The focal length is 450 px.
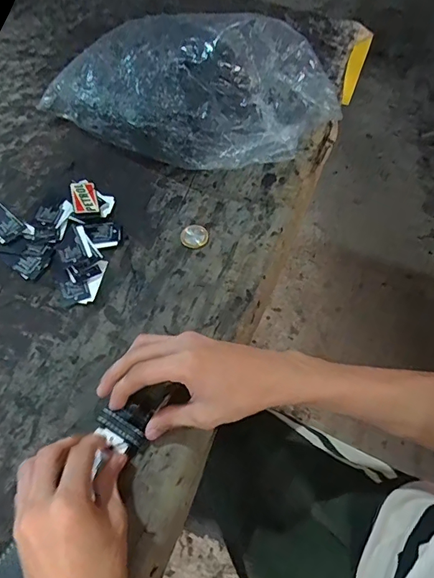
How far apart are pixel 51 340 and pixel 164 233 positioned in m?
0.16

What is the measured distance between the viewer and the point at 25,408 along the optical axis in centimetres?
39.9

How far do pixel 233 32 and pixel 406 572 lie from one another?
1.597 feet

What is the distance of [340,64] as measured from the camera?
61.8cm

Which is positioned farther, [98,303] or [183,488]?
[98,303]

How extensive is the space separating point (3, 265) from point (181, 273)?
0.18 m

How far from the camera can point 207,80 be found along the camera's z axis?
1.452ft

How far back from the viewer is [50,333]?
43.3 cm

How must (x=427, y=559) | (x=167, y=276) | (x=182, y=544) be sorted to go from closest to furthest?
(x=427, y=559) < (x=167, y=276) < (x=182, y=544)

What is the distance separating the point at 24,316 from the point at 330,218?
1.18m

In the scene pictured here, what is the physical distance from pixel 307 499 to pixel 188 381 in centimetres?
20.4

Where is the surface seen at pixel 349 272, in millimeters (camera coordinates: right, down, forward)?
(400, -51, 1363)

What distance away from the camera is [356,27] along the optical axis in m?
0.63

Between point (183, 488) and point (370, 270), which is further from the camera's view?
point (370, 270)

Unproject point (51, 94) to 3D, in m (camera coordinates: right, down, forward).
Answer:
(-0.195, -0.230, 0.536)

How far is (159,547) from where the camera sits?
0.36 m

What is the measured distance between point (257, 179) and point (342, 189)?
1.16 meters

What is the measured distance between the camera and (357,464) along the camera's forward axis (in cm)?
50.3

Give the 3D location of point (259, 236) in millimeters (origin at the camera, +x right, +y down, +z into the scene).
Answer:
(46, -57, 486)

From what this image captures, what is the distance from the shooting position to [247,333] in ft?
1.47

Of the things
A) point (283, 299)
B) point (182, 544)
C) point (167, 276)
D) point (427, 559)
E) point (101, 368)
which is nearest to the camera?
point (427, 559)

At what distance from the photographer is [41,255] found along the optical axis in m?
0.47

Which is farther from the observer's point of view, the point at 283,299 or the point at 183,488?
the point at 283,299
